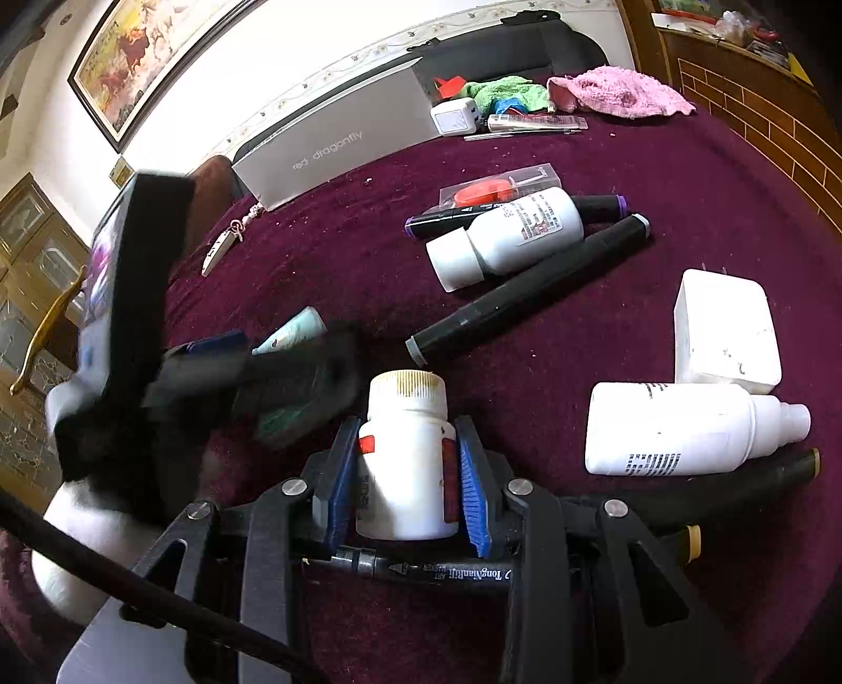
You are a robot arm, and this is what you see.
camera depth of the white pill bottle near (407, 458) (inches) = 3.6
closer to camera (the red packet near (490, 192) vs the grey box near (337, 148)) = red packet
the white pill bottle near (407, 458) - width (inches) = 1.2
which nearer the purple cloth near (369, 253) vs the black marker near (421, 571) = black marker
